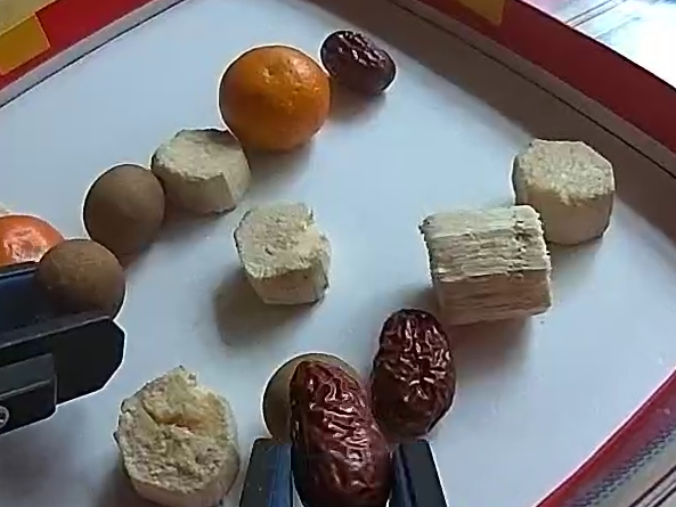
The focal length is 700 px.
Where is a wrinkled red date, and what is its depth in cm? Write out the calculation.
Position in the image: (336, 446)
Endpoints: (293, 445), (387, 442)
Apparent size = √((387 − 293)² + (445 − 442)²) = 94 px
True size ≈ 1.7 cm
Depth = focal length × true size ÷ apparent size = 700 × 1.7 ÷ 94 = 12.7 cm
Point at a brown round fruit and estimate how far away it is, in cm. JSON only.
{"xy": [122, 214], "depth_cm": 19.0}
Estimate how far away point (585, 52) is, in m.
0.20
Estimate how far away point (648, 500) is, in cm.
14.8
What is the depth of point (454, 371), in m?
0.17
